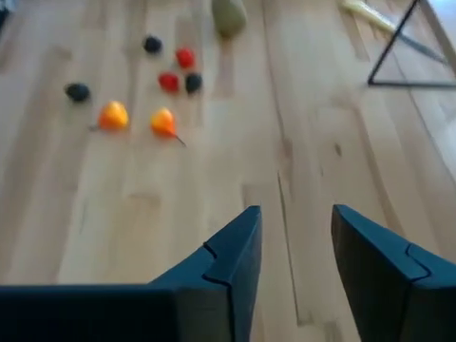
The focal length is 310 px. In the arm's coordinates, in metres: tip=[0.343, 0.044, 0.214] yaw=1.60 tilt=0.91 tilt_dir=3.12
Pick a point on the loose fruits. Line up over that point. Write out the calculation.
Loose fruits: pixel (163, 122)
Where the gripper would land: (267, 308)
Offset right in the picture ~ -0.125 m
Offset up in the picture ~ 0.194 m
Picture right, in the arm's axes = (cos(yaw), sin(yaw)) = (cos(1.60), sin(1.60)) = (-0.029, 1.000)
Picture up, in the arm's axes = (-sin(yaw), cos(yaw)) = (-1.000, -0.029)
Move = offset right * picture right + offset up * picture up = -0.125 * (-0.029, 1.000) + 0.194 * (-1.000, -0.029) = (-0.190, -0.131) m
Goal = tip + move = (0.343, 0.044) + (-0.190, -0.131) = (0.153, -0.087) m
Distance to move = sqrt((-0.190)**2 + (-0.131)**2) = 0.231 m
Already lined up (within 0.02 m)? 0.231 >= 0.02, so no
